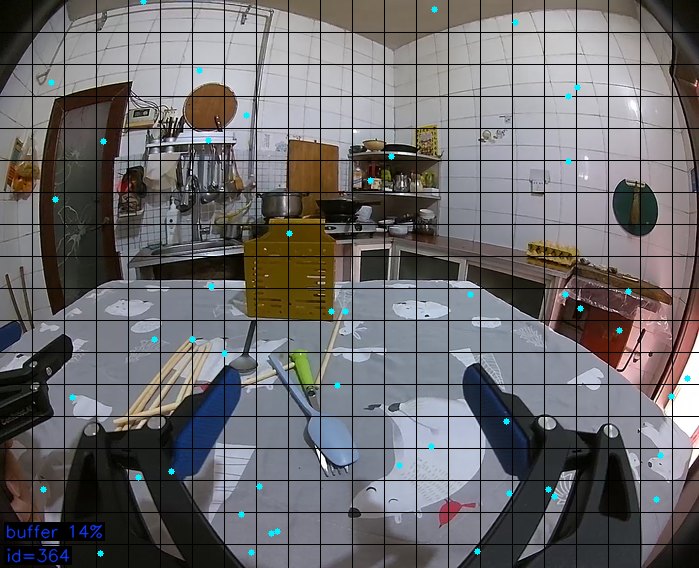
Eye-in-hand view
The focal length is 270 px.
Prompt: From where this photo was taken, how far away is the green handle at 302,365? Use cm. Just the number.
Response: 29.7

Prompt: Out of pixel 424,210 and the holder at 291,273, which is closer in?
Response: holder at 291,273

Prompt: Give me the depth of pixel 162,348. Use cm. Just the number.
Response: 31.0

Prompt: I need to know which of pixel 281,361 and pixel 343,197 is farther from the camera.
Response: pixel 343,197

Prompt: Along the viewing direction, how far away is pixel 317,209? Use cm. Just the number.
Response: 192.5

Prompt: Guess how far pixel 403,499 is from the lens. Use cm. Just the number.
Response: 14.1

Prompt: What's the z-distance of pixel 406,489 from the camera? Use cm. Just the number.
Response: 15.0

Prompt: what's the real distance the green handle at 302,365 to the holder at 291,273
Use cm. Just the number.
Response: 17.7

